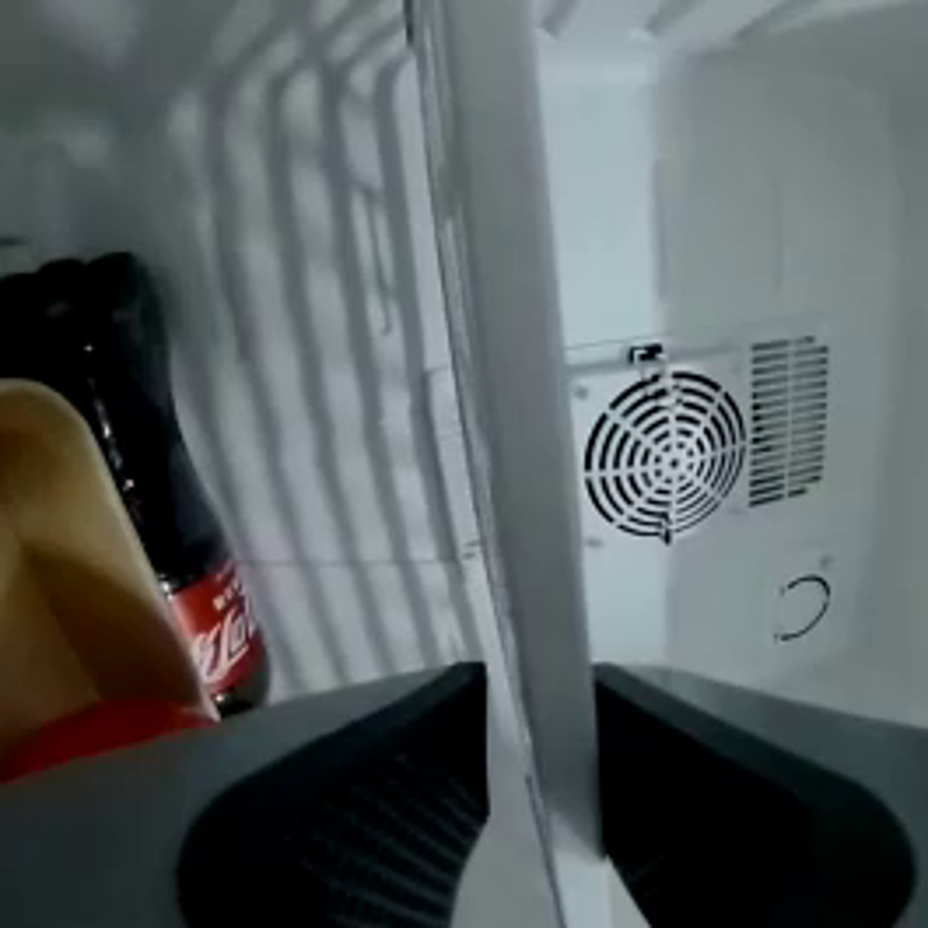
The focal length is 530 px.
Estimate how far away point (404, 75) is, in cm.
17.3
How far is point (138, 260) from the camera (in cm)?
16.5
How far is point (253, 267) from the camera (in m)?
0.182
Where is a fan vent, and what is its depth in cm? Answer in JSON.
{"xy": [667, 449], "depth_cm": 23.7}
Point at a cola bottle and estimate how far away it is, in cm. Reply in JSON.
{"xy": [82, 330], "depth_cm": 13.5}
